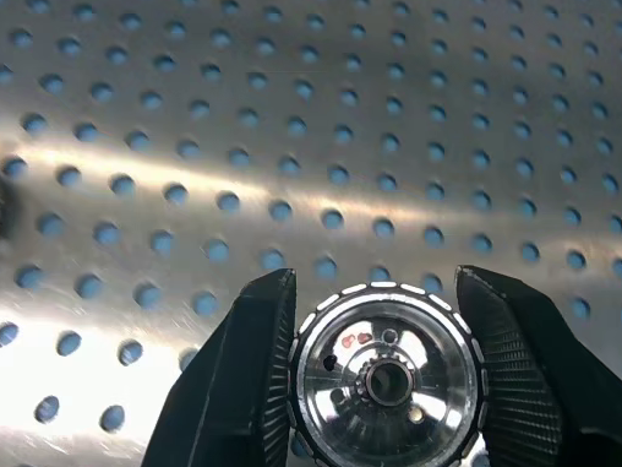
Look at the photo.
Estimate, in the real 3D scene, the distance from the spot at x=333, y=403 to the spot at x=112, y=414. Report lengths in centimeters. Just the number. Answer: 7.9
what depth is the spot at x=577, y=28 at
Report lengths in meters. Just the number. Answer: 0.229
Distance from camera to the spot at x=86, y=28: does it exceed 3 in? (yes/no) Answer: Yes
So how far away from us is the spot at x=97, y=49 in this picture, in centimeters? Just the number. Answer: 18.0
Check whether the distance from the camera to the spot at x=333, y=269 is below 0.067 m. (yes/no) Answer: No
